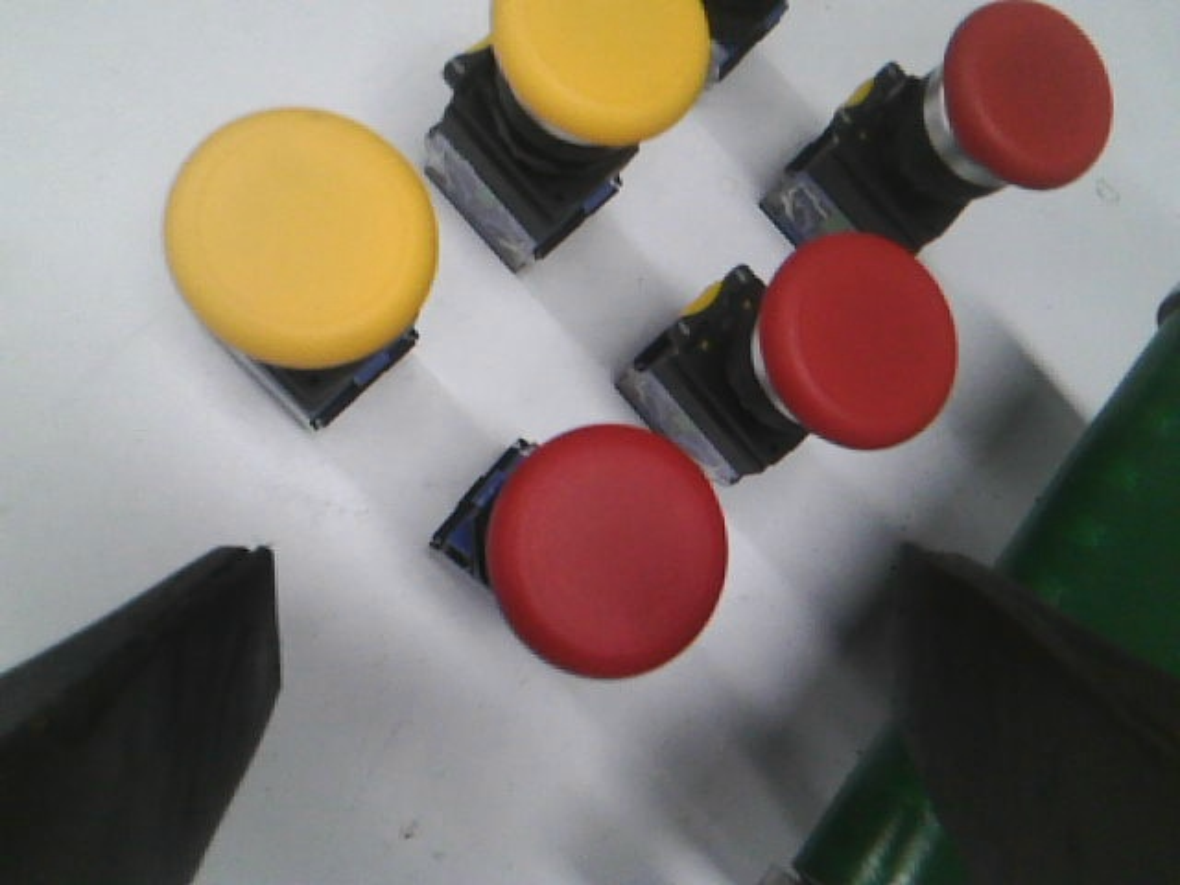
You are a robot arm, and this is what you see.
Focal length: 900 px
The span of the red button at (x=609, y=552) from edge to edge is 4 cm.
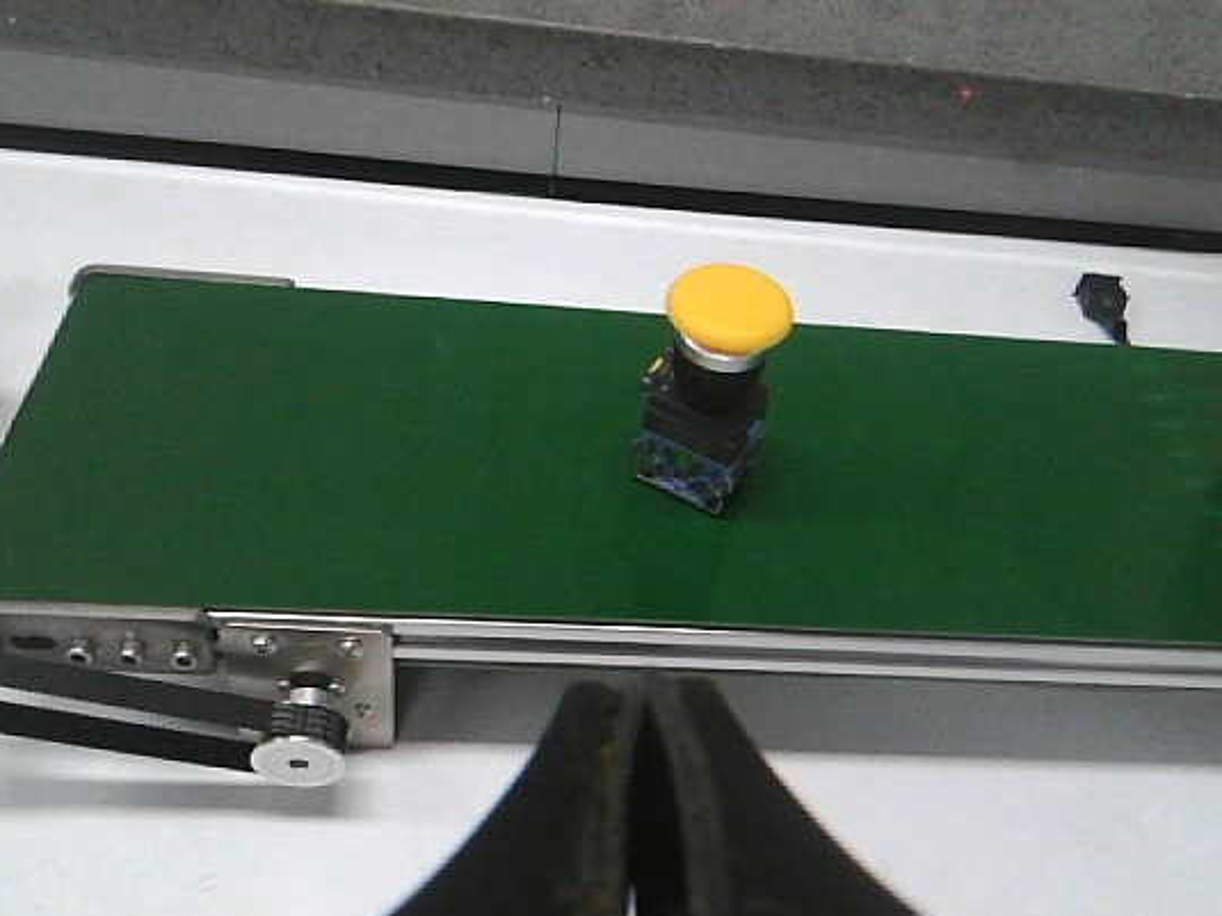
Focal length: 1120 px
The span of the yellow button at (x=725, y=307) from edge to edge is 4 cm.
